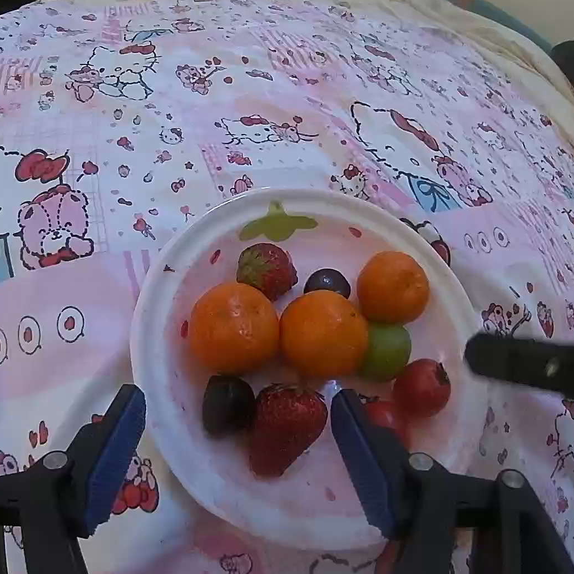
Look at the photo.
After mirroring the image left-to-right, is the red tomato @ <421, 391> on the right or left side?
Left.
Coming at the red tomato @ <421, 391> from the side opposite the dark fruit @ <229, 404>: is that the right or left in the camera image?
Right.
